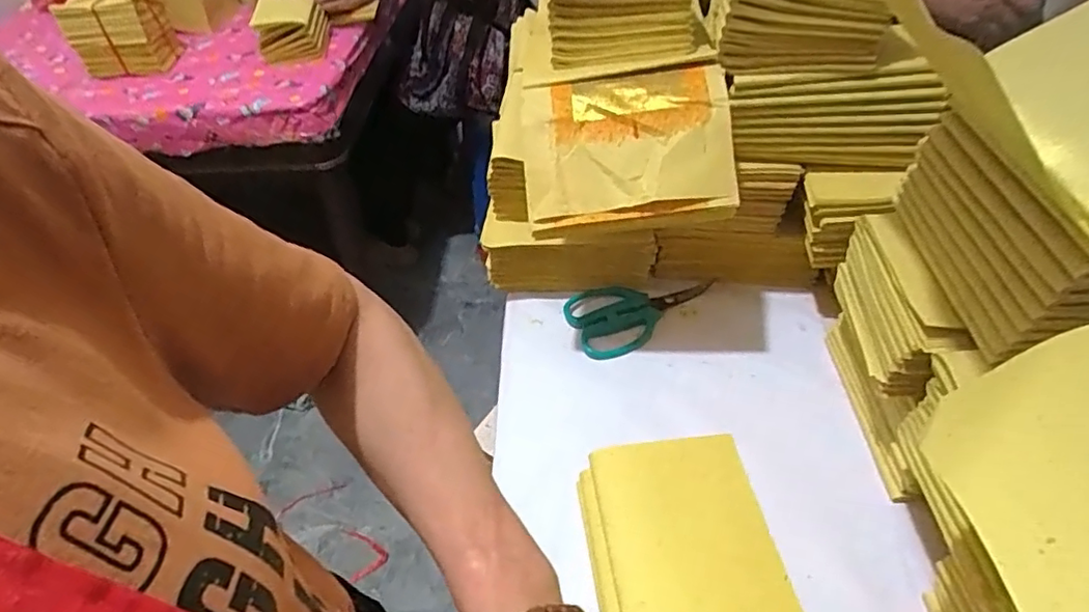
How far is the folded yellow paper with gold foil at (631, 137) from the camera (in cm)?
48.8
